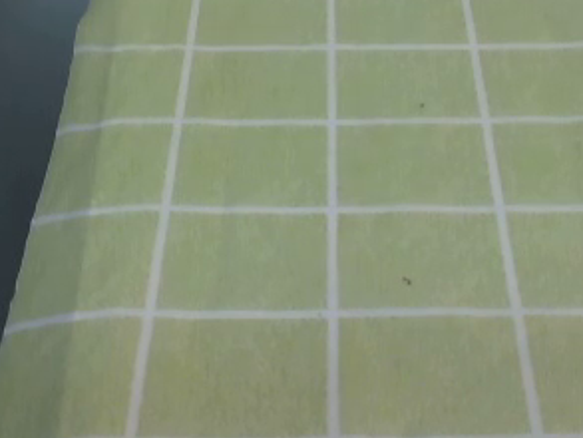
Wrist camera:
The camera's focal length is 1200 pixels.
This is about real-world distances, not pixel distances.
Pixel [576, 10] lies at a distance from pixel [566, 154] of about 8 centimetres.
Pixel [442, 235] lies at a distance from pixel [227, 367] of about 8 centimetres.
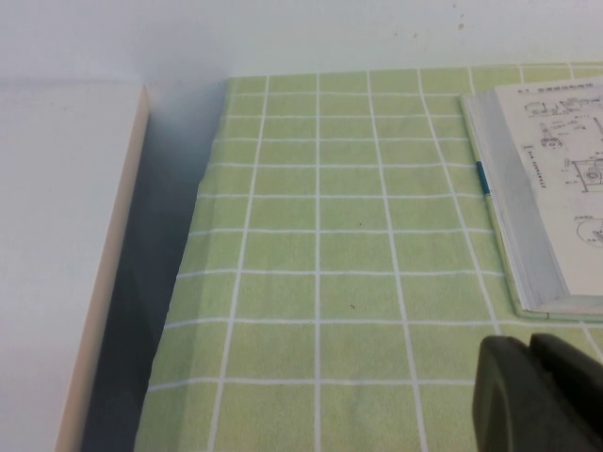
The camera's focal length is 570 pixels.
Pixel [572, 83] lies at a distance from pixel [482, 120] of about 10 centimetres.
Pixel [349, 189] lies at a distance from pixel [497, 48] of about 28 centimetres.
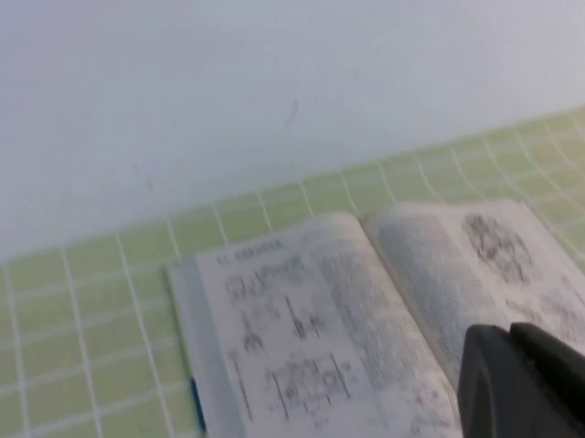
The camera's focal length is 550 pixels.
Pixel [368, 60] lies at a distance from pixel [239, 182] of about 18 centimetres.
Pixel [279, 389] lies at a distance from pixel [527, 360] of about 38 centimetres.
